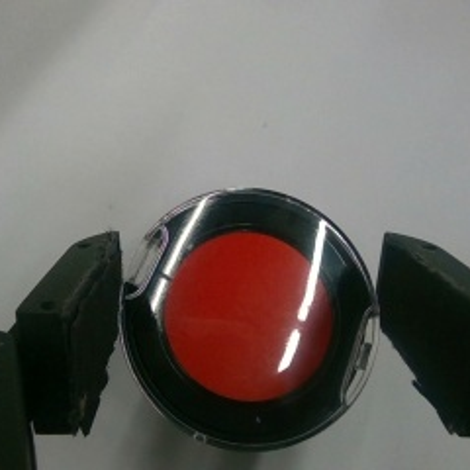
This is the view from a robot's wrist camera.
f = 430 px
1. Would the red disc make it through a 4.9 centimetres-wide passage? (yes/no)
yes
